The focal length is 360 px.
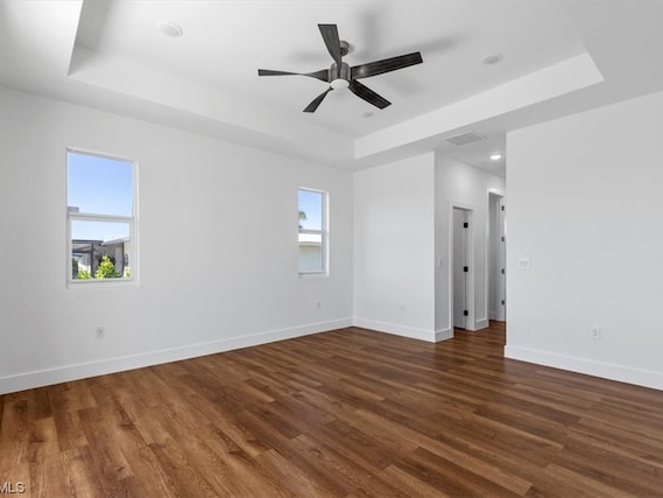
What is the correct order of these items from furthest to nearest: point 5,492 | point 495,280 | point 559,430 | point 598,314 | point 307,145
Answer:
point 495,280
point 307,145
point 598,314
point 559,430
point 5,492

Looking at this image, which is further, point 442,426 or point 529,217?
point 529,217

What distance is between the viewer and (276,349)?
4795 millimetres

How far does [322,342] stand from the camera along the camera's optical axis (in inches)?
205

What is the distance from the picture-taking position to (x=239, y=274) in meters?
4.85

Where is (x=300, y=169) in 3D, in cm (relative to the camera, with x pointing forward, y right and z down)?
(564, -50, -126)

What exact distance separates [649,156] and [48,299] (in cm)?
601

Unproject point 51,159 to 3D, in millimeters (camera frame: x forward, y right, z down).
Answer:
(3424, -2761, -884)

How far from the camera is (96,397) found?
3098 millimetres

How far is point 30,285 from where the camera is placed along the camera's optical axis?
329 cm

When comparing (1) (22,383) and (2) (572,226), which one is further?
(2) (572,226)

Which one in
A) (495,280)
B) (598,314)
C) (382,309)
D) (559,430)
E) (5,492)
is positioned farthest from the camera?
(495,280)

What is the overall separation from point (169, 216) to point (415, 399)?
3.34 meters

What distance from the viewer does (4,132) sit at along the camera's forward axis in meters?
3.19

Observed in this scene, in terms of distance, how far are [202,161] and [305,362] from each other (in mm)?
2815

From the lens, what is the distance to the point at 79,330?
11.7ft

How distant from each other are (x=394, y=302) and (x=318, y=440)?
141 inches

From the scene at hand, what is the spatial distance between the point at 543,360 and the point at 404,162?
332cm

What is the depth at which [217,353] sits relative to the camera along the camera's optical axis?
451cm

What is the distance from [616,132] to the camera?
3726mm

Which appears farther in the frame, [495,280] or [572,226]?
[495,280]

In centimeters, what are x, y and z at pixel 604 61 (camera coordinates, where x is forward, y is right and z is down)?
(293, 219, -151)

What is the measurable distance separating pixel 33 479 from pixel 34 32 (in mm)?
2881
